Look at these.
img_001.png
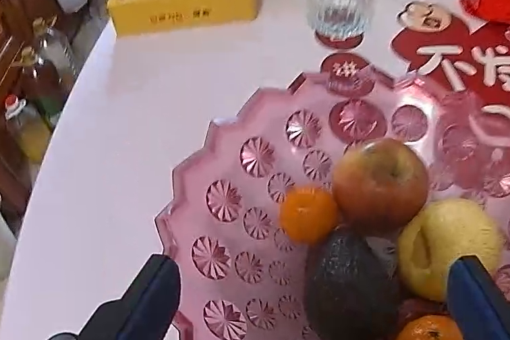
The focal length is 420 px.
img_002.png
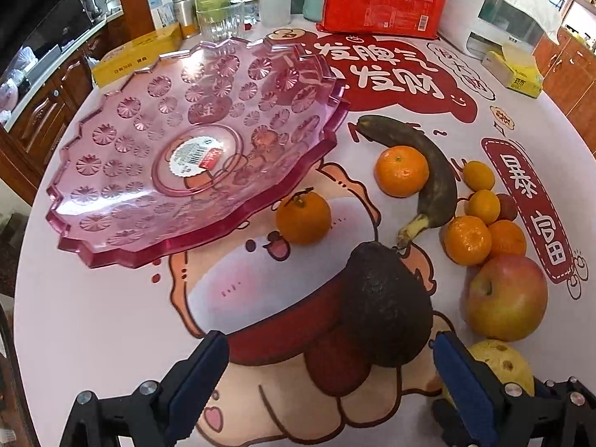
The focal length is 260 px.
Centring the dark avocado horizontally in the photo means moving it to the left.
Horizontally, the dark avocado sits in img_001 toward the right.
